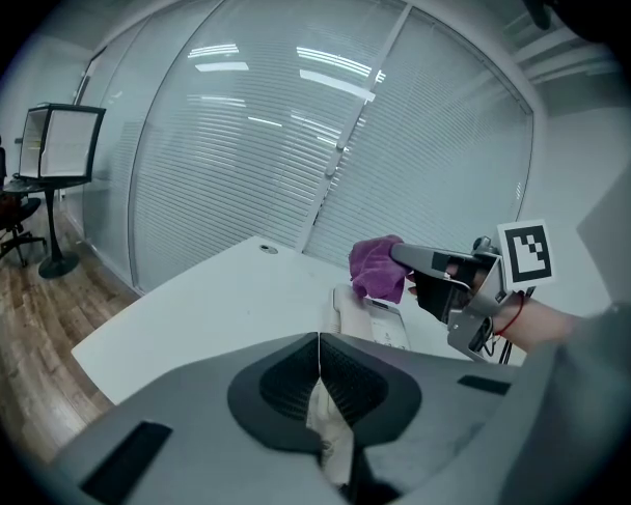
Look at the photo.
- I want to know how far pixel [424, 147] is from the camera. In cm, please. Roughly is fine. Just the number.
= 50
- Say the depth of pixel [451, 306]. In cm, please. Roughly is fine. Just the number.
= 16
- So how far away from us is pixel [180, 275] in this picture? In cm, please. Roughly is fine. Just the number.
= 25
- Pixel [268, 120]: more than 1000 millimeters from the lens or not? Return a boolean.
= False
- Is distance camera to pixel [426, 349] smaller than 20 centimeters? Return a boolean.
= False
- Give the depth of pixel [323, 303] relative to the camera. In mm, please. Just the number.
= 362
